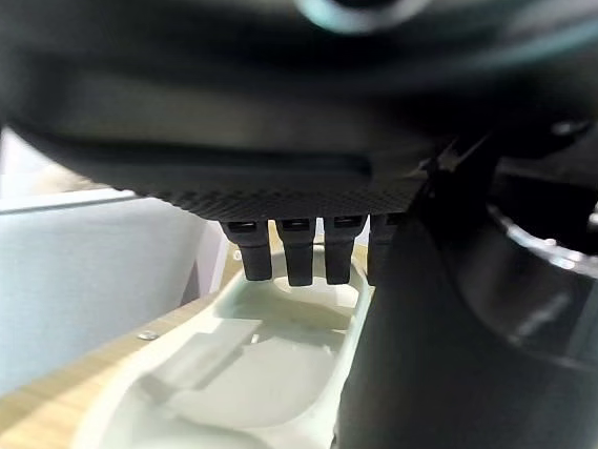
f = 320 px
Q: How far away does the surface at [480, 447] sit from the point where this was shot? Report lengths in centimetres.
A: 5.1 cm.
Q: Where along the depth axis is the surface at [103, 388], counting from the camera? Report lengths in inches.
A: 5.7 in.
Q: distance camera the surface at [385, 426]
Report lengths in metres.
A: 0.063 m.
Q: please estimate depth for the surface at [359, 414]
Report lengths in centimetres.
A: 7.0 cm.
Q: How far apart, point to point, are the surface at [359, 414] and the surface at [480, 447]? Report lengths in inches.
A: 1.0 in.
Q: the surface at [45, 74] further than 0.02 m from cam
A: Yes.
